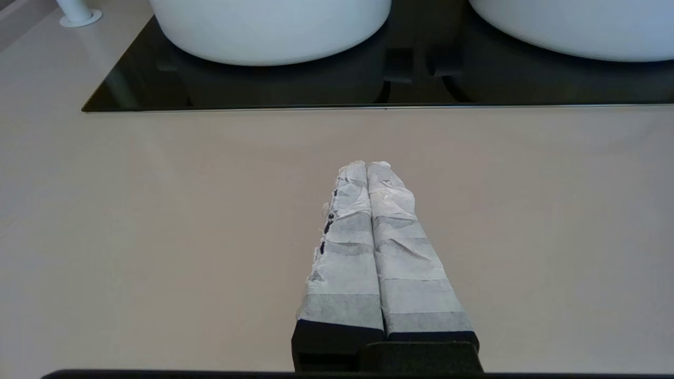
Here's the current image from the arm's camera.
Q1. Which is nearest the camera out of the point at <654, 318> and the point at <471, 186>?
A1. the point at <654, 318>

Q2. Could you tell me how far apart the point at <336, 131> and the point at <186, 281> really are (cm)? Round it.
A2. approximately 19 centimetres

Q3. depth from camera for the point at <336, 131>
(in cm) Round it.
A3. approximately 34 centimetres

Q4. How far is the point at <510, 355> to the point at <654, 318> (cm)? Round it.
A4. approximately 10 centimetres

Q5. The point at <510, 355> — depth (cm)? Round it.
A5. approximately 20 centimetres

